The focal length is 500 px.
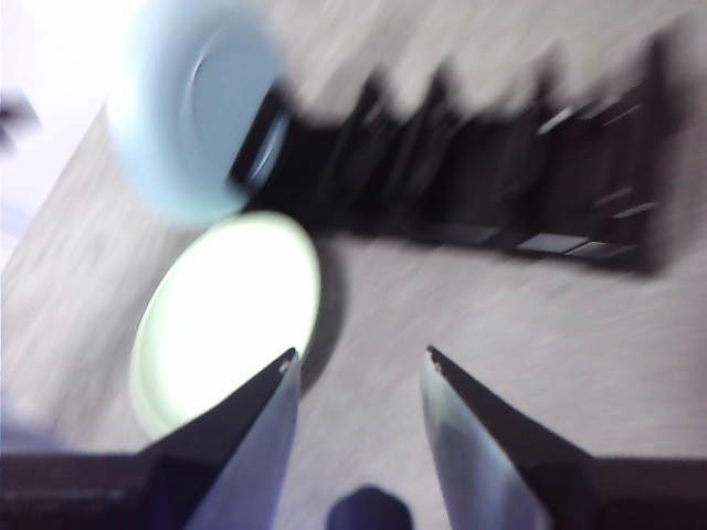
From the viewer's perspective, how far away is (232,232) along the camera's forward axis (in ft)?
1.508

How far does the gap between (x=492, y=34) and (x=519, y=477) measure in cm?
44.0

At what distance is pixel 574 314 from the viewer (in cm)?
30.0

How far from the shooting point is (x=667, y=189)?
0.997ft

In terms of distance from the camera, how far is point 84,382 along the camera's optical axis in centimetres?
52.9

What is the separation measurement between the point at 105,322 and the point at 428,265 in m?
0.389

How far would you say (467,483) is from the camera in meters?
0.096

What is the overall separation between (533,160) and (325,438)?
235 mm

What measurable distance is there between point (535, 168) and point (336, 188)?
5.29 inches

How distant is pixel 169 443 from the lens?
8.2 centimetres

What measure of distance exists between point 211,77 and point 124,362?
1.011 ft

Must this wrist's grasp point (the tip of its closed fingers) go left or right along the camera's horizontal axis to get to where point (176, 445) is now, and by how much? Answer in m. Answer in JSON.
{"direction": "left", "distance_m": 0.030}

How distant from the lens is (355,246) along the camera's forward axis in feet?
1.357

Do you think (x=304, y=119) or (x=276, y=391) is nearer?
(x=276, y=391)

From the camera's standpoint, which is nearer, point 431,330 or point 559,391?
point 559,391

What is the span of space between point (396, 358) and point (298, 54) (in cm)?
40.3

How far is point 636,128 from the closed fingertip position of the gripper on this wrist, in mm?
200

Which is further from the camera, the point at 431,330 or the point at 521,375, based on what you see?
the point at 431,330

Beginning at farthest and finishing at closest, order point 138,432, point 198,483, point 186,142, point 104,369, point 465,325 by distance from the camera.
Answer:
point 104,369, point 138,432, point 186,142, point 465,325, point 198,483

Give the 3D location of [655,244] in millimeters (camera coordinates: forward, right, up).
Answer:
(294, 172, 11)

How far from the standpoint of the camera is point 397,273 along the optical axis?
0.380 meters

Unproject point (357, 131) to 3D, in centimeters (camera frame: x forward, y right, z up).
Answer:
(36.3, -0.4, 9.6)

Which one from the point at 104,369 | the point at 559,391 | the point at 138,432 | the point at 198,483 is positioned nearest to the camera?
the point at 198,483

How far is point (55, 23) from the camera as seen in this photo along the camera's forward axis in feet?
2.463

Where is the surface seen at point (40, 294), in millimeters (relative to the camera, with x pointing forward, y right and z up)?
(666, -428, -41)

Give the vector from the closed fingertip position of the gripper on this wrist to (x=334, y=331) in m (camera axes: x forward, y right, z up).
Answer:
(0.252, -0.022, -0.027)

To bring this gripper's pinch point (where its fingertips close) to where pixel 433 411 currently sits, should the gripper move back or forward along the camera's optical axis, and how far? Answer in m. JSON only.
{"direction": "back", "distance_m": 0.017}
